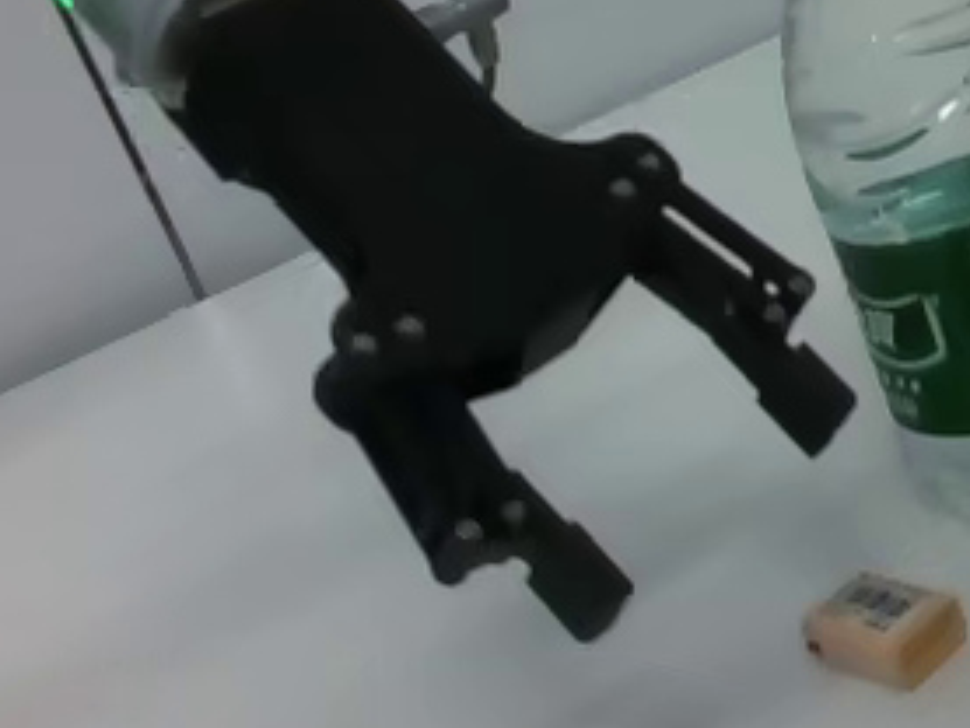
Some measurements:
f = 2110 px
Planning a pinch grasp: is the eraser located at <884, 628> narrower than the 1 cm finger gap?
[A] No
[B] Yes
A
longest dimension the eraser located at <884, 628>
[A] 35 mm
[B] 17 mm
A
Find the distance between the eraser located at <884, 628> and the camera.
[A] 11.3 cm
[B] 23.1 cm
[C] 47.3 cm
C
